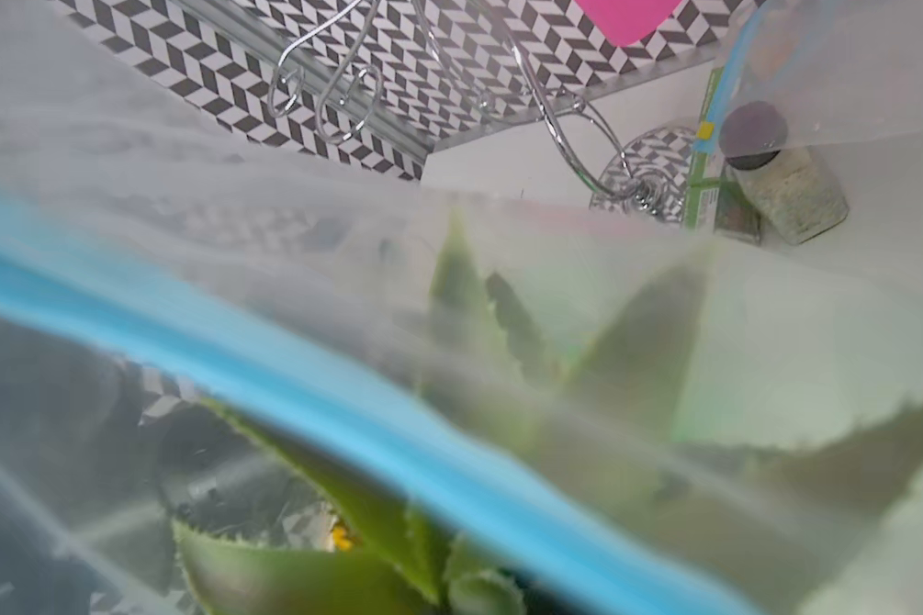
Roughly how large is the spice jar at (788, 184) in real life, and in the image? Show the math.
Physical span ≈ 11.2 cm
Edges: (733, 111), (824, 231)
Span in pixels = sqrt((824 - 733)^2 + (231 - 111)^2) = 151 px
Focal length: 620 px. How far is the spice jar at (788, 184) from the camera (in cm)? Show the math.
Depth = focal length * physical span / span in pixels = 620 * 11.2 / 151 = 46.0 cm
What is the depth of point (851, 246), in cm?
43.9
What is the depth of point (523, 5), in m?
0.66
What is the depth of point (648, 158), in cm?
59.8
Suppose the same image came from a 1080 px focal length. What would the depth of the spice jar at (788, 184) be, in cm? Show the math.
Depth = focal length * physical span / span in pixels = 1080 * 11.2 / 151 = 80.1 cm
